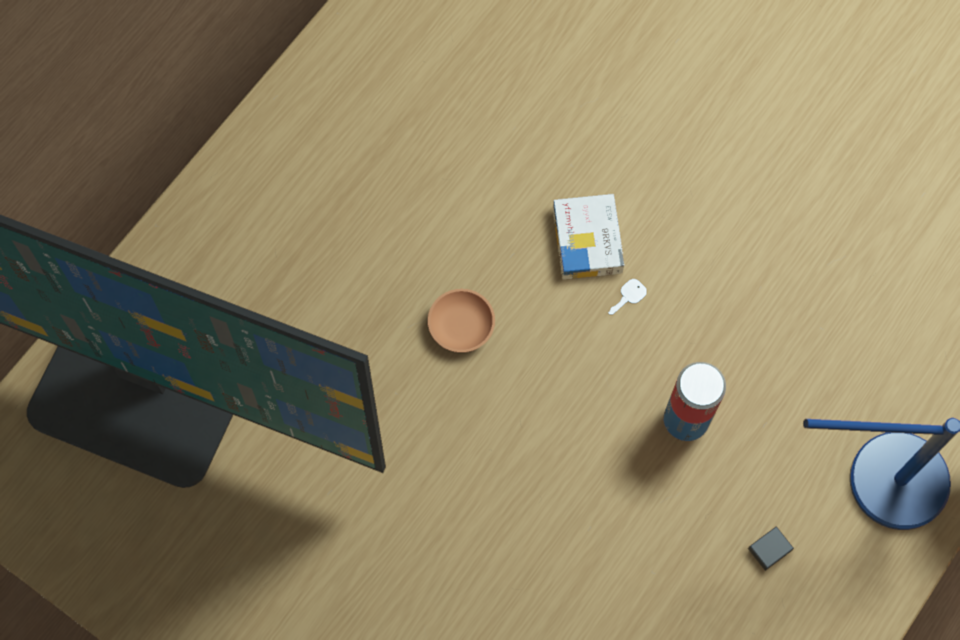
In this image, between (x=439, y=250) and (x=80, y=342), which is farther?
(x=439, y=250)

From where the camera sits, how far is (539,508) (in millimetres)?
1909

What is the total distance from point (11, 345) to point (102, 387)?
2.548 ft

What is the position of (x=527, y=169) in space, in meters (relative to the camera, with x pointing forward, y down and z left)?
(2.049, -0.181, -0.057)

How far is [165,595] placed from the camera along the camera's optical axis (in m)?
1.871

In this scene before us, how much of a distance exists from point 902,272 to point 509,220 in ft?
1.531

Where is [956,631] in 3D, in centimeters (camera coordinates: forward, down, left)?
(252.1, 46.0, -70.4)

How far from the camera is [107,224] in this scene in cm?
272.6

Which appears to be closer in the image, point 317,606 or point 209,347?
point 209,347

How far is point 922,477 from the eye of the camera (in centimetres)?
191.1

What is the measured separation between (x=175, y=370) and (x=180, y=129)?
3.594ft

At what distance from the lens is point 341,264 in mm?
2005

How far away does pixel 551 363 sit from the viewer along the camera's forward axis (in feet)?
6.451

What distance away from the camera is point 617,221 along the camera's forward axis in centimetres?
199.8

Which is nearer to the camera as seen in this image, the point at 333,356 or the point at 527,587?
the point at 333,356

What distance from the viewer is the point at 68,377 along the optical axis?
76.55 inches

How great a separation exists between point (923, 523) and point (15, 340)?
1.449 metres
